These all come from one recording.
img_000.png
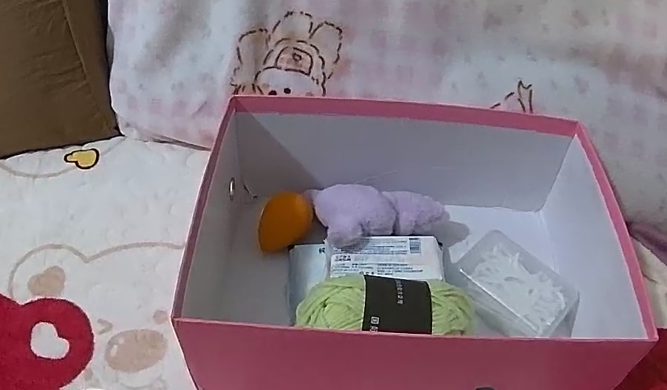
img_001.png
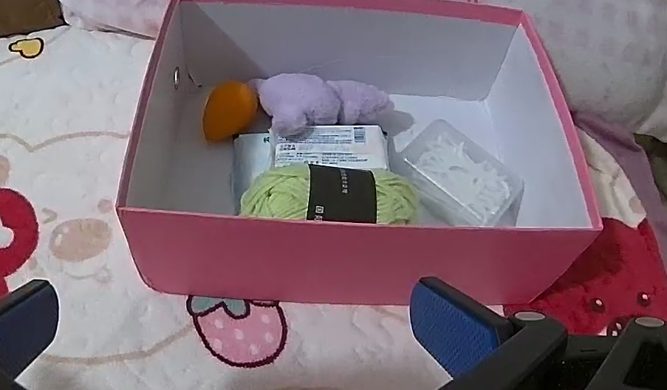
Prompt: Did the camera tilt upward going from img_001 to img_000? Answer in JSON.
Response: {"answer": "yes"}

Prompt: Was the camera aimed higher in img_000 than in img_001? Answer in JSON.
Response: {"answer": "yes"}

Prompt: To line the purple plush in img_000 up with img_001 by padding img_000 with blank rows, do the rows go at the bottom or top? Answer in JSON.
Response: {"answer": "bottom"}

